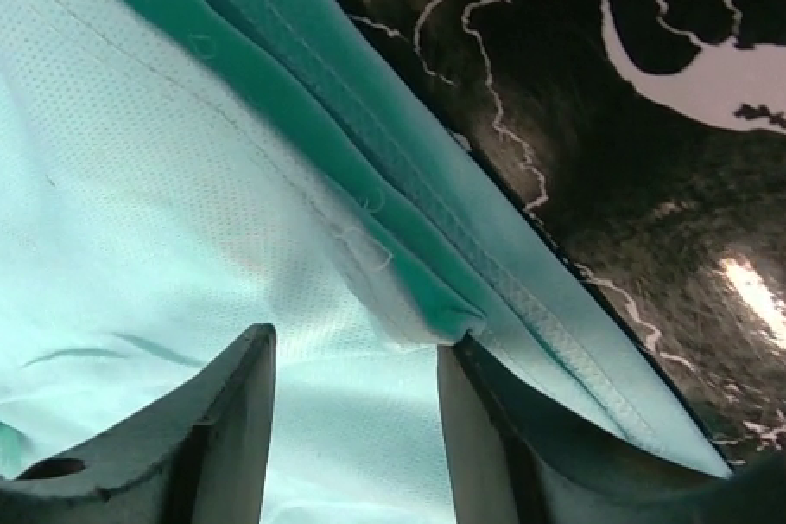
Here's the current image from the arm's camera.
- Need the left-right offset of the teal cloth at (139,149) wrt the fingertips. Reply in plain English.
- To line the gripper up with the teal cloth at (139,149), it needs to move 1.6 inches left.
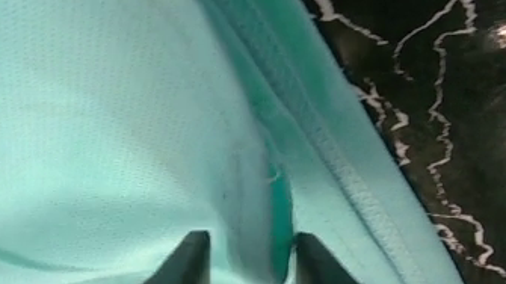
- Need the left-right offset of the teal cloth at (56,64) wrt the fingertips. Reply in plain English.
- To line the gripper up with the teal cloth, it needs to move 1.8 inches left.
